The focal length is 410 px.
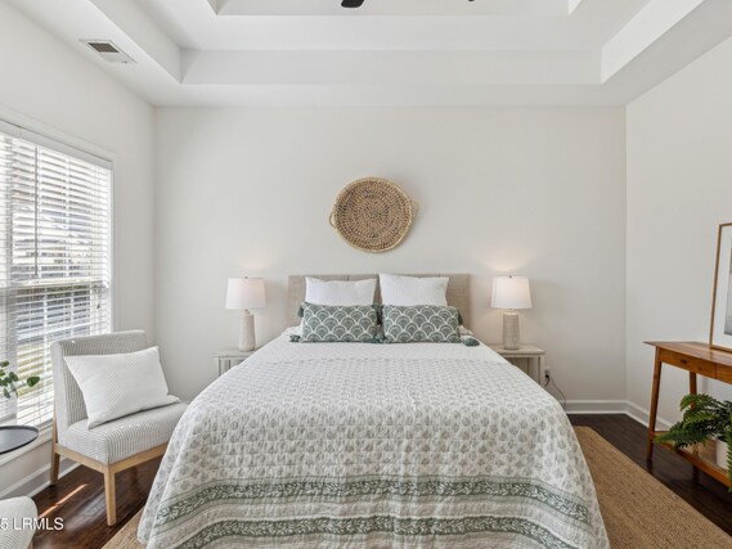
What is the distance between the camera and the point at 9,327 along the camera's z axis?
2368 mm

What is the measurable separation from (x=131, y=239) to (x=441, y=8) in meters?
3.01

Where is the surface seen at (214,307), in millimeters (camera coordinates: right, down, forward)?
(-1372, 302, 3773)

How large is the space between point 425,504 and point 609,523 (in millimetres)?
1112

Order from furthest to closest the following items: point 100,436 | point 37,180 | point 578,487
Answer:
point 37,180 → point 100,436 → point 578,487

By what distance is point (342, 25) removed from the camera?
3021mm

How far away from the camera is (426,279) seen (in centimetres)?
347

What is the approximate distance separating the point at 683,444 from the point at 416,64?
3174mm

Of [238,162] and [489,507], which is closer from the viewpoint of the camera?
[489,507]

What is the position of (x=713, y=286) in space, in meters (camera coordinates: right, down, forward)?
(2.36, 0.08, 2.77)

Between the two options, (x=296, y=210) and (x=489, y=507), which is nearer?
(x=489, y=507)

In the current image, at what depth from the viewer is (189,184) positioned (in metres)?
3.75

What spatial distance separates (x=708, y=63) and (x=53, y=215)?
448cm

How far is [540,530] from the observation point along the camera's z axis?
5.42ft

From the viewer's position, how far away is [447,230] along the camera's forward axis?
373cm

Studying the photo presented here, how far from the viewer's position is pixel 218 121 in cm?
372

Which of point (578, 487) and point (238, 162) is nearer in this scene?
point (578, 487)

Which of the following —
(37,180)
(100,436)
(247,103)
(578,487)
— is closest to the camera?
(578,487)

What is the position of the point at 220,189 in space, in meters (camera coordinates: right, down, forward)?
(-1.31, -0.76, 3.75)

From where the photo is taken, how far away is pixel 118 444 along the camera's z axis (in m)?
2.15

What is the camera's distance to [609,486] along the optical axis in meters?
2.44

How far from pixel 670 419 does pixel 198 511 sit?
339cm

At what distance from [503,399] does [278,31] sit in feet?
9.60
